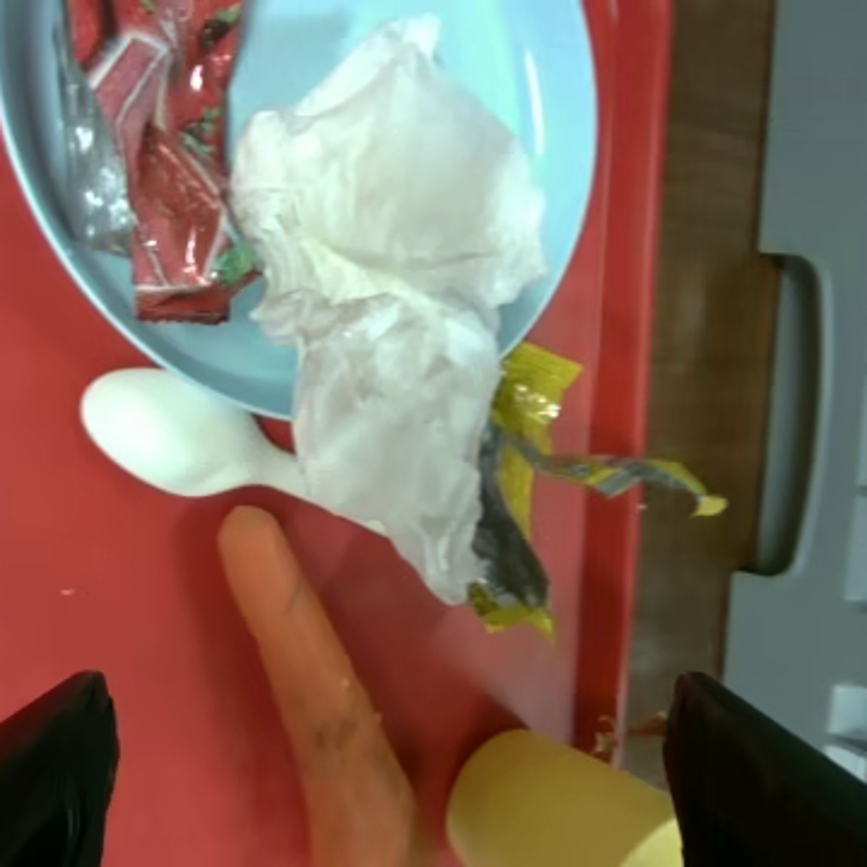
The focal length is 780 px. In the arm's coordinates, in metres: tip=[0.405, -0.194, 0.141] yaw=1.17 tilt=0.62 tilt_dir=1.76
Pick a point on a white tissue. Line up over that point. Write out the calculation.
White tissue: pixel (384, 191)
Where the gripper would land: (127, 492)
Gap right in the image ≈ 0.056 m
Gap up in the image ≈ 0.082 m
Image right, in the arm's axes = (cos(yaw), sin(yaw)) = (cos(1.17), sin(1.17)) = (0.390, 0.921)
Image up, in the arm's axes = (-sin(yaw), cos(yaw)) = (-0.921, 0.390)
Move = gap right * image right + gap up * image up = 0.056 * (0.390, 0.921) + 0.082 * (-0.921, 0.390) = (-0.054, 0.084) m
Goal = tip + move = (0.405, -0.194) + (-0.054, 0.084) = (0.351, -0.110) m
Distance to move = sqrt((-0.054)^2 + 0.084^2) = 0.100 m
Already lined up (within 0.02 m)? 0.100 >= 0.02, so no
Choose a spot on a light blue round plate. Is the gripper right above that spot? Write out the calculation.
Light blue round plate: pixel (511, 39)
Where the gripper would land: (127, 492)
Gap right in the image ≈ 0.126 m
Gap up in the image ≈ 0.144 m
Image right, in the arm's axes = (cos(yaw), sin(yaw)) = (cos(1.17), sin(1.17)) = (0.390, 0.921)
Image up, in the arm's axes = (-sin(yaw), cos(yaw)) = (-0.921, 0.390)
Move = gap right * image right + gap up * image up = 0.126 * (0.390, 0.921) + 0.144 * (-0.921, 0.390) = (-0.083, 0.172) m
Goal = tip + move = (0.405, -0.194) + (-0.083, 0.172) = (0.322, -0.022) m
Distance to move = sqrt((-0.083)^2 + 0.172^2) = 0.191 m
Lined up (within 0.02 m)? 0.191 >= 0.02, so no
